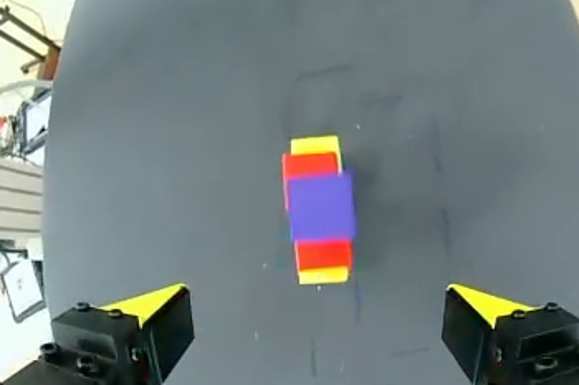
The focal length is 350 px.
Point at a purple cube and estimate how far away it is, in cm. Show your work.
Position in the image: (321, 197)
Opposite edges: (288, 210), (352, 206)
Apparent span = sqrt((352 - 288)**2 + (210 - 206)**2) = 64 px
Real span ~ 3.5 cm
Depth = focal length * real span / apparent span = 350 * 3.5 / 64 = 19.1 cm
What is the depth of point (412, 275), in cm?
29.0
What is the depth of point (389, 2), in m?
0.334
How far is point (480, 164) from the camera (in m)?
0.301
